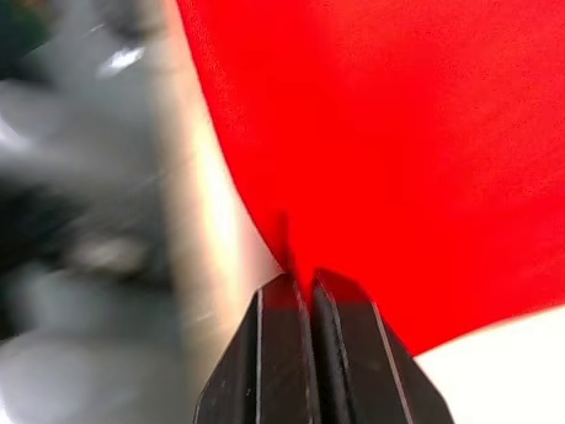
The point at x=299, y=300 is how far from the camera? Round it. 0.08 metres.
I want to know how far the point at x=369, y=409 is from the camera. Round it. 0.06 metres.
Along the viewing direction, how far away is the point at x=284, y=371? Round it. 0.06 metres.
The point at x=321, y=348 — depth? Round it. 0.07 metres.
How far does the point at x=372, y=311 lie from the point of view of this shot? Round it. 0.07 metres.
